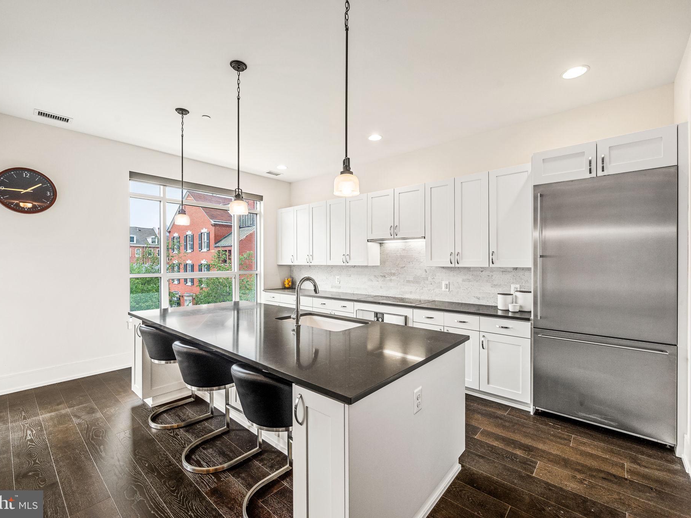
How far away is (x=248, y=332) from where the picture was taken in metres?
2.20

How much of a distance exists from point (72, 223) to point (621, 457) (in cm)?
556

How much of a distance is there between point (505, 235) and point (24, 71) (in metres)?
4.36

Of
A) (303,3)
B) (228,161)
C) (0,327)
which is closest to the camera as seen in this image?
(303,3)

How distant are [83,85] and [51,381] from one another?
312cm

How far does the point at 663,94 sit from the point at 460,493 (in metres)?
3.47

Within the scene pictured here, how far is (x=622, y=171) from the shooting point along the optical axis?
2.40 m

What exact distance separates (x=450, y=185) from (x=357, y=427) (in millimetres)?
3044

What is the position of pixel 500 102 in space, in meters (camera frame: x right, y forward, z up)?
(1.44, 3.04, 1.46)

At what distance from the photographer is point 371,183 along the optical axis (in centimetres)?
495

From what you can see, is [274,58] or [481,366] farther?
[481,366]

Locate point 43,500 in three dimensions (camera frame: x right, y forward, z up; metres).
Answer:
(-1.69, 1.84, -1.36)

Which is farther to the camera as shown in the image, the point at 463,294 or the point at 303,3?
the point at 463,294

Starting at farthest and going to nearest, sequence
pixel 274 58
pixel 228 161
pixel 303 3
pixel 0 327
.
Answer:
pixel 228 161 → pixel 0 327 → pixel 274 58 → pixel 303 3

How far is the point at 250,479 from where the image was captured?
6.62 feet

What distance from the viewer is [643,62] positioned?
2400 mm

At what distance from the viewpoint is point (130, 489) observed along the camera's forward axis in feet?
6.37

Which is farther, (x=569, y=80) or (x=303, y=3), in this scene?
(x=569, y=80)

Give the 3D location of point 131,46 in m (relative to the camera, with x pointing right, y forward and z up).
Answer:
(-1.47, 2.26, 1.47)

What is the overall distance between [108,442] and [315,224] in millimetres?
3669

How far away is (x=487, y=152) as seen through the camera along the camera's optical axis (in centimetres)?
372

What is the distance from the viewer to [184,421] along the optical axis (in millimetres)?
2755

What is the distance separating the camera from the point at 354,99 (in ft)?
9.89
